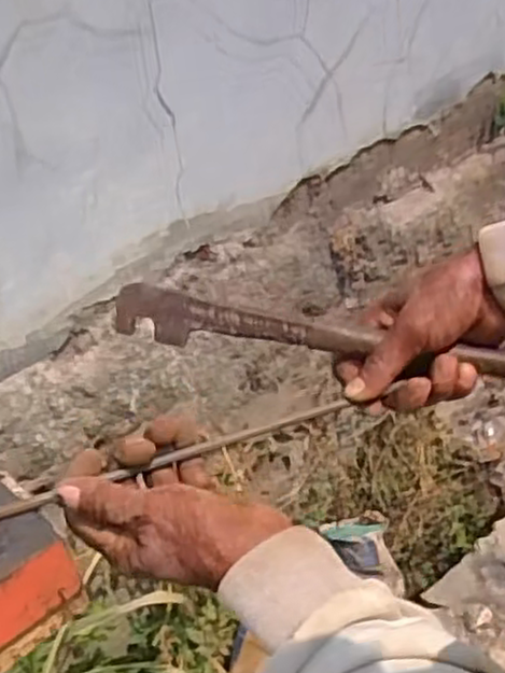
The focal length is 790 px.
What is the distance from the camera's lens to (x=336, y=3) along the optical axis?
1788 millimetres

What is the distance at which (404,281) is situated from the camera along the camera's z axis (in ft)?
7.01

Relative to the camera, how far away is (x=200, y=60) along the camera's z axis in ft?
5.16

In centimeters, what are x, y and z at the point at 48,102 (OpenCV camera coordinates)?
(-32.7, -36.9, 136.8)

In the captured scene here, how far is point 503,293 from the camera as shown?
0.51m

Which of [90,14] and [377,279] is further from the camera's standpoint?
[377,279]

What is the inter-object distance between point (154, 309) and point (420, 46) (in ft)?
5.57

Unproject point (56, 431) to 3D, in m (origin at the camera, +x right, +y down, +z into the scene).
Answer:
(-0.381, 0.190, 1.552)

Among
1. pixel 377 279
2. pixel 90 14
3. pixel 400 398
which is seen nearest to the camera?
pixel 400 398

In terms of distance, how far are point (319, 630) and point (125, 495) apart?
0.455 feet

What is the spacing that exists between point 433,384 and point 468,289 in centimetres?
6.7

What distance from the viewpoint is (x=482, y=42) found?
7.300ft

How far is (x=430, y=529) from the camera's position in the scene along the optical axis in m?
2.04

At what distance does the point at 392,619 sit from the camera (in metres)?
0.39

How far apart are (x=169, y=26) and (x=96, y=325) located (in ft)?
1.84

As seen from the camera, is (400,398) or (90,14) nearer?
(400,398)

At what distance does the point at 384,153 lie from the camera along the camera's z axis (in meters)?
2.09

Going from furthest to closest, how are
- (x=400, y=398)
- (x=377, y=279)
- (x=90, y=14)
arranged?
(x=377, y=279) > (x=90, y=14) > (x=400, y=398)

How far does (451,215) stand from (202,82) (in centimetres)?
91.8

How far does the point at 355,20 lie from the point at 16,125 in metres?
0.86

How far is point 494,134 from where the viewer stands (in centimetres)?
232.3

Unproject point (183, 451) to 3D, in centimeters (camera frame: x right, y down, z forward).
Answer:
(-4.3, 7.3, 49.3)
